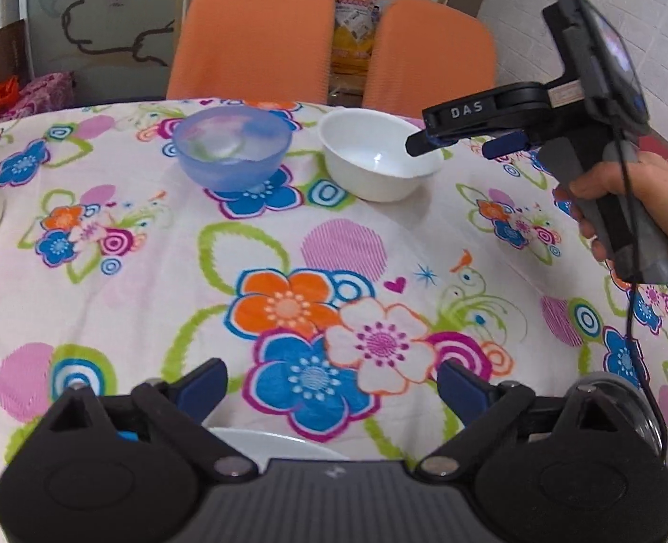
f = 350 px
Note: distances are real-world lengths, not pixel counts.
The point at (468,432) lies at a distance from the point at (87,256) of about 27 centimetres.
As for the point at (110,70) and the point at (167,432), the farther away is the point at (110,70).
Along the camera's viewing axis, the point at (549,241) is 36 centimetres out.
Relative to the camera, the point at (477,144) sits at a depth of 48 centimetres.
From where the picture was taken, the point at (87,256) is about 22 centimetres away.
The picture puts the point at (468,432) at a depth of 7 centimetres.
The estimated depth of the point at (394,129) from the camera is 35 centimetres.
